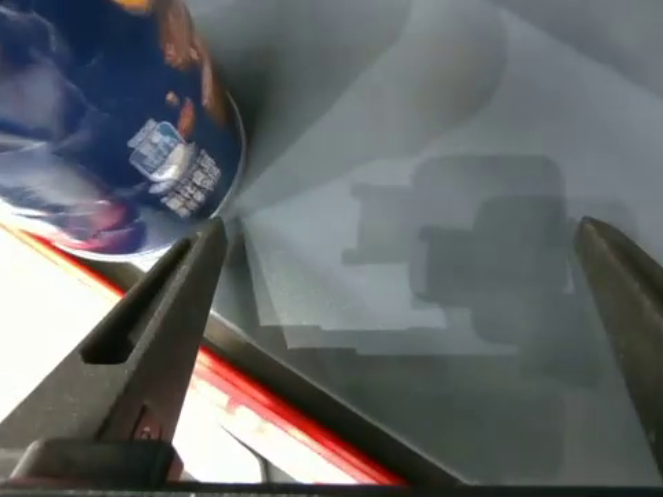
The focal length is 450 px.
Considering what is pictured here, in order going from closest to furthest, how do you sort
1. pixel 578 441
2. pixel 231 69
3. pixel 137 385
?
pixel 137 385, pixel 578 441, pixel 231 69

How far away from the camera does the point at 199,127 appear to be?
0.120 metres

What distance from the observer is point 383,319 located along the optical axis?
14.0 centimetres

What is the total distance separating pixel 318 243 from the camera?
0.480ft

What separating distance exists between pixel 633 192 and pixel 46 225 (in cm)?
17.5

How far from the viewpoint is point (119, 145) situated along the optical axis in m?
0.102

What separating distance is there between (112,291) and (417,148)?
0.110m

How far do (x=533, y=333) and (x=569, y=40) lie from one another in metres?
0.112

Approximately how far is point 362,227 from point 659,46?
0.136 meters

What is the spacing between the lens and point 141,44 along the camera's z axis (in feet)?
0.315

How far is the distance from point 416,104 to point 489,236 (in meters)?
0.054

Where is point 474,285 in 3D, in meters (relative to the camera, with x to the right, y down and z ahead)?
(0.046, 0.012, 0.142)

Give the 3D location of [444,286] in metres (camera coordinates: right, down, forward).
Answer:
(0.036, 0.012, 0.142)

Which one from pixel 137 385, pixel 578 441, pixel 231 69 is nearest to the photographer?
pixel 137 385

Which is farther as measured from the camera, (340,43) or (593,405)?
(340,43)

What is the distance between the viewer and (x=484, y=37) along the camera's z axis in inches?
6.53

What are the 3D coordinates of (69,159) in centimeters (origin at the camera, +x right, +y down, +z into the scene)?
(-5.3, -1.8, 9.6)

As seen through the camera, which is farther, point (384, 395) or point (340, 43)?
point (340, 43)

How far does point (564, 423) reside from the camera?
0.130 meters

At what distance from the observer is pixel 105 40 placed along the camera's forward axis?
90mm

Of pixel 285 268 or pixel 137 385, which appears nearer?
pixel 137 385

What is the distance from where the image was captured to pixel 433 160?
0.153m

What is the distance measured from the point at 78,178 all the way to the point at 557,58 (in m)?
0.161
